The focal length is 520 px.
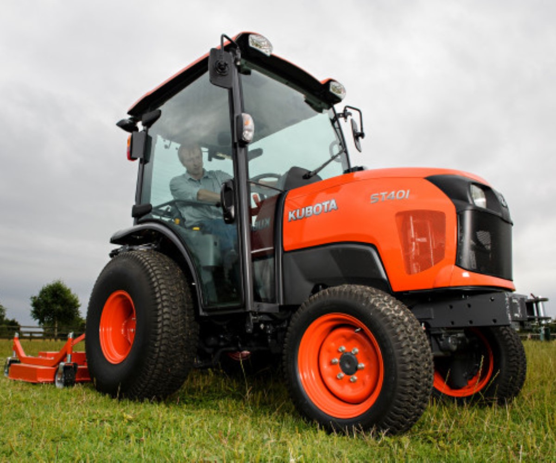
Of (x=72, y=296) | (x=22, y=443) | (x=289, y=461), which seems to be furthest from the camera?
(x=72, y=296)

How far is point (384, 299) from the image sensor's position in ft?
8.87

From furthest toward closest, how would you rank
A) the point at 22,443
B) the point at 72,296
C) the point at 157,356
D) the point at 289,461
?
the point at 72,296 → the point at 157,356 → the point at 22,443 → the point at 289,461

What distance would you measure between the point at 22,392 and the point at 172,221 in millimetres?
1816

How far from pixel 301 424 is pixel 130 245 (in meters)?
2.45

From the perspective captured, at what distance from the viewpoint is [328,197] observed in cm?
323

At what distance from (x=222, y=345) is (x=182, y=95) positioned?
203 centimetres

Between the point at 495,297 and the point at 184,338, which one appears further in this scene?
the point at 184,338

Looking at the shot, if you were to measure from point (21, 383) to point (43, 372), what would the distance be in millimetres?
353

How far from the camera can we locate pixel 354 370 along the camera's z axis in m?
2.77

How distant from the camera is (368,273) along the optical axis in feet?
9.95

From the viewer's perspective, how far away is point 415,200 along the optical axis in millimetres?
2932

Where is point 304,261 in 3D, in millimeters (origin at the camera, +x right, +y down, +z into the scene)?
(168, 195, 3309)

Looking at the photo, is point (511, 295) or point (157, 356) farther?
point (157, 356)

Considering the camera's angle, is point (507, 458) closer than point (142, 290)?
Yes

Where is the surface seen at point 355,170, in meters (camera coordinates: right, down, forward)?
(0.51, -0.41, 3.43)

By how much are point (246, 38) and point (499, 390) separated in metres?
3.01

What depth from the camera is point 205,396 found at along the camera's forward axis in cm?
397

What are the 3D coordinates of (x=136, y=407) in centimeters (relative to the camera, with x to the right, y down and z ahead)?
(-92, 115, 336)

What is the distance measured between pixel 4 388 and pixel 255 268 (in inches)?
99.7

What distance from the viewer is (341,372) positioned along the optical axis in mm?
2822

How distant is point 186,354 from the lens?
142 inches

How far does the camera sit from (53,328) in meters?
31.3
